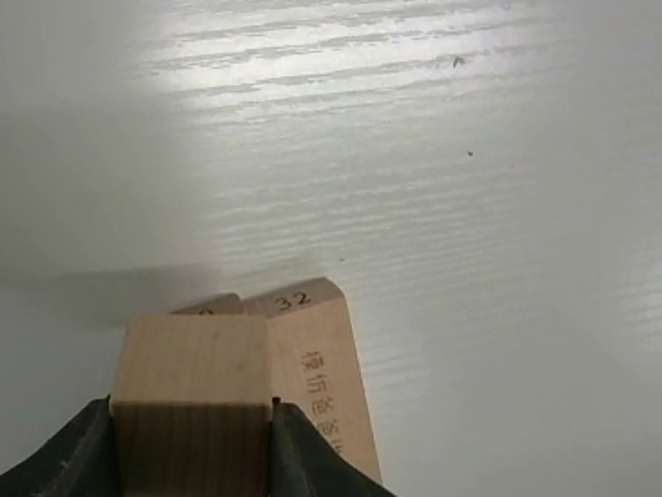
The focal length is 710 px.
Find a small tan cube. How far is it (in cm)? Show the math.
Location: (193, 385)
Edge pixels: (113, 413), (271, 413)
Apparent span = 271 - 113 = 158 px
Real span ≈ 2.9 cm
Depth = focal length * real span / apparent span = 710 * 2.9 / 158 = 13.0 cm
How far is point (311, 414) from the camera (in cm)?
19.0
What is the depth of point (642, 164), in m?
0.191
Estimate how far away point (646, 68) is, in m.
0.180
